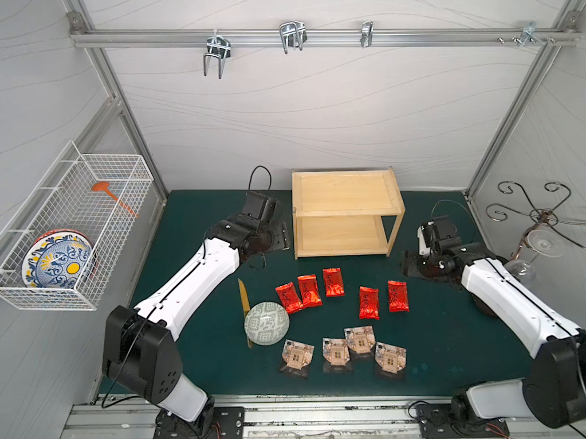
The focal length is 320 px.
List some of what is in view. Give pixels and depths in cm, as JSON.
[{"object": "white wire basket", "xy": [62, 250], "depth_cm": 63.6}, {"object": "green patterned round bowl", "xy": [267, 323], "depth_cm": 90.2}, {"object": "blue yellow patterned plate", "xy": [59, 258], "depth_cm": 63.2}]
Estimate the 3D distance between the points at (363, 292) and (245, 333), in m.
0.357
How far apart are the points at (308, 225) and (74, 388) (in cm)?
76.0
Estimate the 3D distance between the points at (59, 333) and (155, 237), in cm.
42.6
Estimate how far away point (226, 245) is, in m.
0.566
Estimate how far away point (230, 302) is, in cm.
94.8
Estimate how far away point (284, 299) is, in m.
0.936
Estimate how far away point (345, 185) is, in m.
0.968
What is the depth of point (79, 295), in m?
0.555
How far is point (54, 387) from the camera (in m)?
0.718
